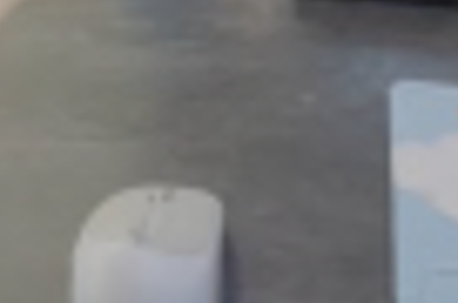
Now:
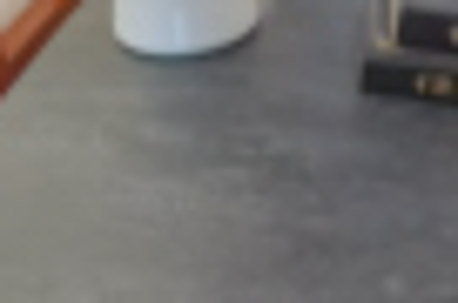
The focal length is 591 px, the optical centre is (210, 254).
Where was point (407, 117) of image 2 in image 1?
[331, 6]
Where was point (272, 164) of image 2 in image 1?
[217, 36]
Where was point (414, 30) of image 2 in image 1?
out of view
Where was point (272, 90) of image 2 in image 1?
out of view
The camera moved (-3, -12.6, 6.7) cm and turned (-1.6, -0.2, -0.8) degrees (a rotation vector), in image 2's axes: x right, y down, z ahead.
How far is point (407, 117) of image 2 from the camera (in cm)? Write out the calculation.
In image 1: (331, 6)
Lens distortion: too large to triangulate
Estimated depth ≈ 39.0 cm
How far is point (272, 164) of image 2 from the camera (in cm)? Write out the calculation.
In image 1: (217, 36)
Lens distortion: too large to triangulate
Estimated depth ≈ 36.8 cm
